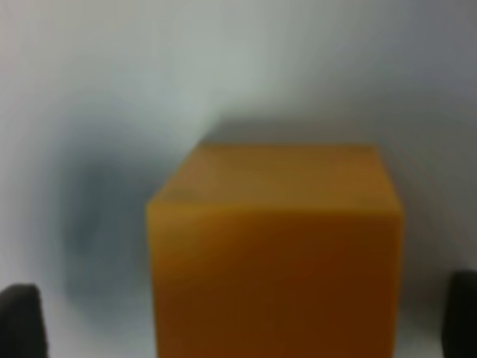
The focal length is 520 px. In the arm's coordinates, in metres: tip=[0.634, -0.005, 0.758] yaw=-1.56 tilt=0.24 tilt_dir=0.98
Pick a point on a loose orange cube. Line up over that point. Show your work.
Loose orange cube: at (275, 256)
Where the gripper would land: (238, 307)
Error right in the image ≈ 0.010 m
Error up in the image ≈ 0.024 m
Image right, in the arm's axes = (cos(yaw), sin(yaw)) = (cos(-1.56), sin(-1.56)) = (0.011, -1.000)
Image up, in the arm's axes = (-sin(yaw), cos(yaw)) = (1.000, 0.011)
Move = error right × image right + error up × image up = 0.010 × (0.011, -1.000) + 0.024 × (1.000, 0.011) = (0.024, -0.010) m
Target = tip + move = (0.634, -0.005) + (0.024, -0.010) = (0.658, -0.015) m
Length of the move = √(0.024² + (-0.010)²) = 0.026 m
Lined up to begin with (within 0.02 m)? 0.026 ≥ 0.02, so no
